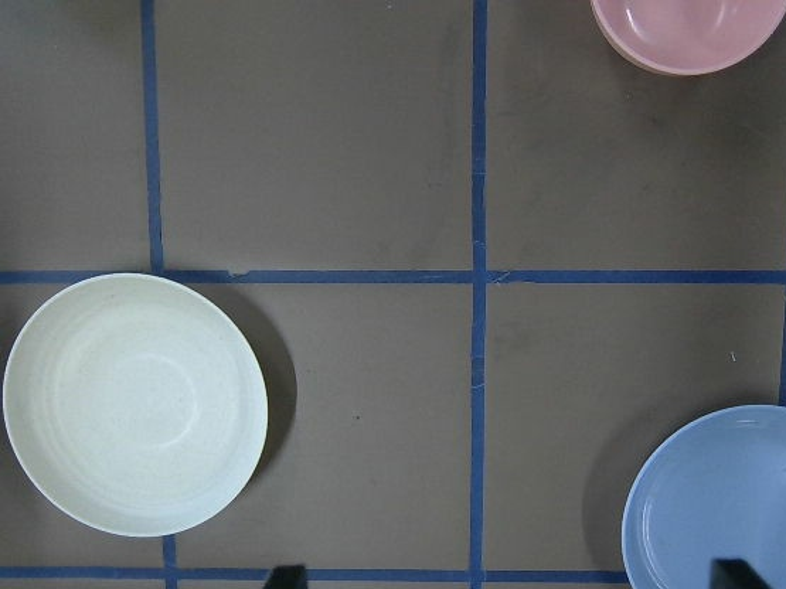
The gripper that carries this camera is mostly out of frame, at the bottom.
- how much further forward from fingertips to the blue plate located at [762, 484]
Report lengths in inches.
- 13.6 in
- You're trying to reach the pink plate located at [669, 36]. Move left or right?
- right
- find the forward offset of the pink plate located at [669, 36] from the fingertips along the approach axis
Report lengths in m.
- 0.344 m
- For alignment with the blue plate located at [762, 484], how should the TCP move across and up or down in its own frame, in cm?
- right by 22.6 cm, then down by 9.4 cm
